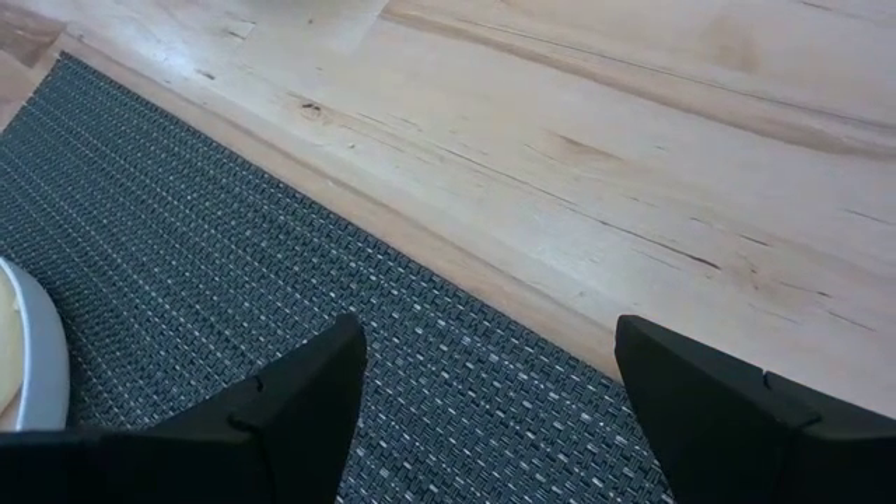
(1) To get my fingers lined up with the white plate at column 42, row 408, which way and how far do I move sideways?
Solution: Left: 16.6 cm.
(2) how far up or down should you move the gripper, in its own frame, to line up on the white plate?
Solution: Down: 5.9 cm.
(3) How far ahead along the tool axis is the white plate from the TCP?
Solution: 4.5 cm.
